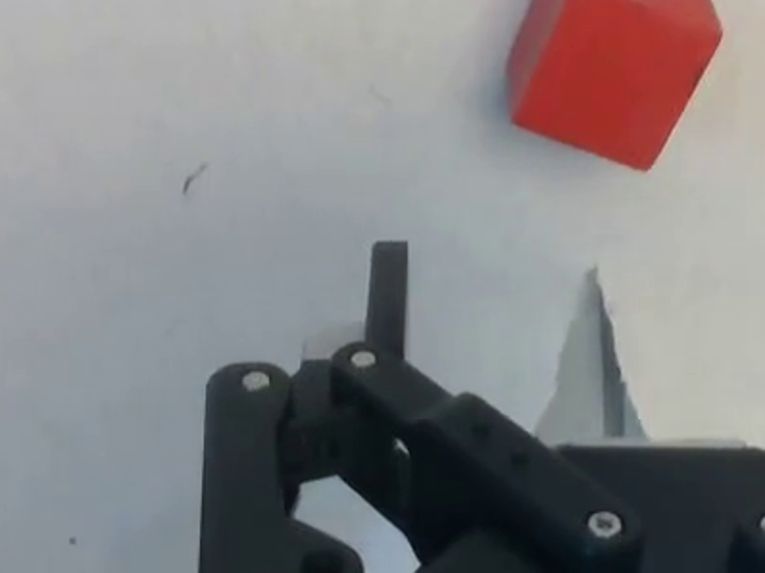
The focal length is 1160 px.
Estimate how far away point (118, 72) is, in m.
0.408
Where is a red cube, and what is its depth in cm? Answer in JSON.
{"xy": [619, 33], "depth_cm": 34.4}
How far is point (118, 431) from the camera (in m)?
0.517
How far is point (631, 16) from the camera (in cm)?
34.0
